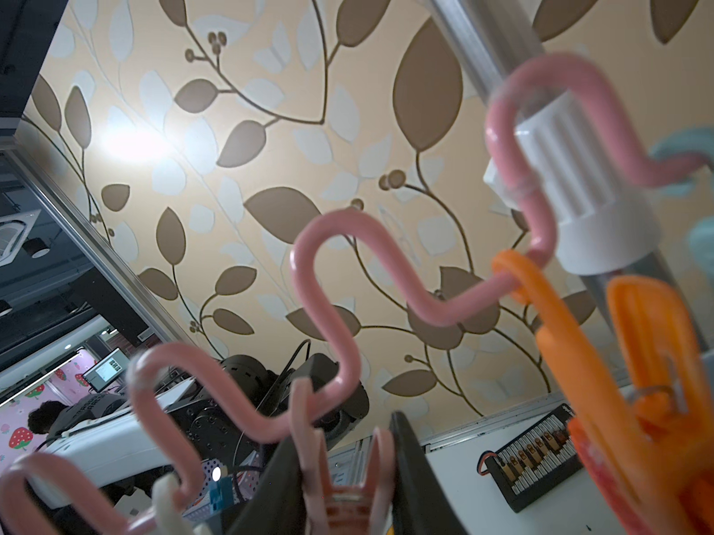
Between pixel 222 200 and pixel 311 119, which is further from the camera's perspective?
pixel 222 200

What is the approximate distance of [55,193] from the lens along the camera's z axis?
0.63m

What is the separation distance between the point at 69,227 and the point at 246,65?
20.94 inches

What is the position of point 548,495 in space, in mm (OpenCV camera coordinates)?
(241, 269, 394)

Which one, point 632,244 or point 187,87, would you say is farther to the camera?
point 187,87

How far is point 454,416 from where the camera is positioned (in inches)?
24.32

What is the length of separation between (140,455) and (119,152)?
527 mm

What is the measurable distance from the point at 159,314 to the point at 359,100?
2.052 ft

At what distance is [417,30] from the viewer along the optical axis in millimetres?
395

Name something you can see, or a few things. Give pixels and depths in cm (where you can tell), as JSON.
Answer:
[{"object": "orange clip", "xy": [651, 369]}, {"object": "pink clip", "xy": [340, 490], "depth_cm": 8.0}, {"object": "wavy rail", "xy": [334, 323]}]

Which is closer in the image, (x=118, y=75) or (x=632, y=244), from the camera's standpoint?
(x=632, y=244)

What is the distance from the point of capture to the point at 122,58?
49.3 cm

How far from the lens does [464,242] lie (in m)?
0.48

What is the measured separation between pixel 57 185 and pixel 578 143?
3.003 feet

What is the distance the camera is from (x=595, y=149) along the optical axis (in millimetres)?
87

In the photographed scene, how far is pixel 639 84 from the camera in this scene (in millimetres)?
369

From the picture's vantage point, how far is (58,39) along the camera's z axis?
0.50m

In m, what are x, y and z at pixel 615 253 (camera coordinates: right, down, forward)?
(0.077, -0.004, 0.093)
